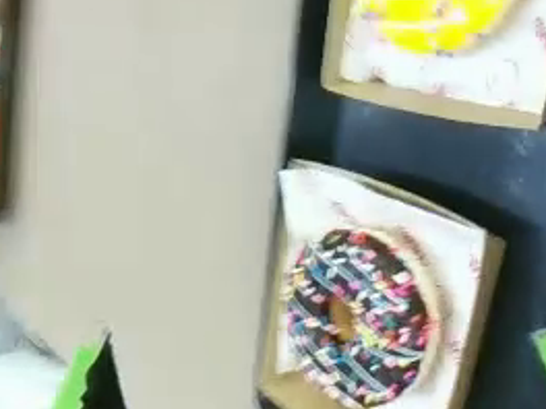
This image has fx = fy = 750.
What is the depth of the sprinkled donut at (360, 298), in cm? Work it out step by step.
Real size ≈ 9.0 cm
Edges: (359, 230), (359, 405)
Apparent size = 405 - 230 = 175 px
Distance from the camera = focal length · real size / apparent size = 750 · 9.0 / 175 = 38.6 cm
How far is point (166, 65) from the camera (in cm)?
56.8
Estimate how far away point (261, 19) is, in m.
0.483
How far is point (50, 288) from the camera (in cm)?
73.6
